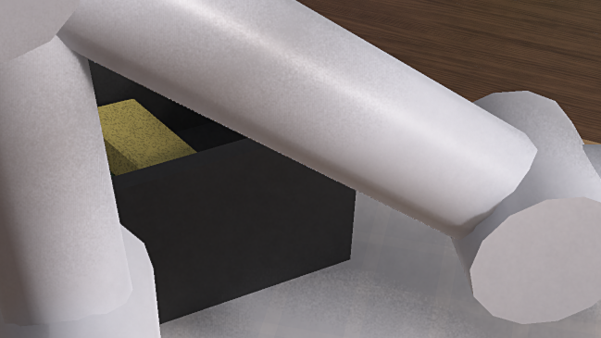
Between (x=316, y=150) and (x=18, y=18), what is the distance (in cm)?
16.3

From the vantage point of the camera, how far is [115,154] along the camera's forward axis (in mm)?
872

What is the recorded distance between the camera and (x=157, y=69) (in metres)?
0.551

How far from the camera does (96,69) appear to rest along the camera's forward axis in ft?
3.048

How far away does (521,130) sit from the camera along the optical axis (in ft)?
2.248

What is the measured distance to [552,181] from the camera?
651 millimetres

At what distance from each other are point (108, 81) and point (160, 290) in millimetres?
195

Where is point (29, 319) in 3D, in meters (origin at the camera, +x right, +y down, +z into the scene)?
(-0.132, 0.073, 0.621)

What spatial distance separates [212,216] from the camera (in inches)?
31.61

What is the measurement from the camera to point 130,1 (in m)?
0.527

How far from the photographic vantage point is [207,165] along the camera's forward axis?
777 mm

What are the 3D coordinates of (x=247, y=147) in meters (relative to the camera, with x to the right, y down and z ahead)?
(-0.033, -0.013, 0.791)

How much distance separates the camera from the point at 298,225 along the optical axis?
847 millimetres

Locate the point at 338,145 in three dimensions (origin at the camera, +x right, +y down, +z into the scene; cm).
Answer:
(1.8, -1.1, 60.1)
